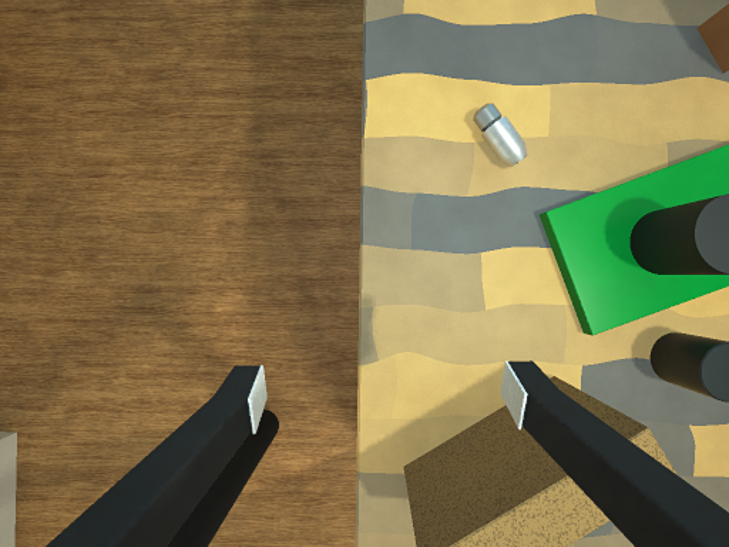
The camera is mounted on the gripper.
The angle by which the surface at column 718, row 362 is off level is 0°.
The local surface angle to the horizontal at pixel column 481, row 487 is 90°.
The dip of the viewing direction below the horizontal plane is 89°.
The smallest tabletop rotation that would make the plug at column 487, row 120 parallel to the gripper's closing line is 55°.
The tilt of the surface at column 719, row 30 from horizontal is 90°.
